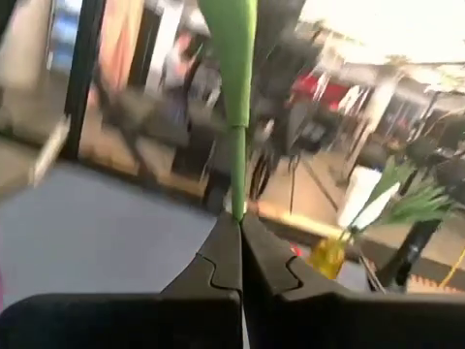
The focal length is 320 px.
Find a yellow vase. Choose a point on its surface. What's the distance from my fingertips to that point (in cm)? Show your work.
Where the fingertips would meet: pixel (238, 230), depth ≈ 10.9 cm
Yellow vase: pixel (325, 260), depth ≈ 56.2 cm
Forward = object depth - fingertip depth = 56.2 - 10.9 = 45.3 cm
Right of the fingertips ≈ 20.1 cm
Down from the fingertips ≈ 13.2 cm
Total distance = √(forward² + right² + down²) = √(45.3² + 20.1² + 13.2²) = 51.3 cm
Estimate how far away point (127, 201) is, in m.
0.704
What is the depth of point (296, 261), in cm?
7.1
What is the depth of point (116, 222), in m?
0.608
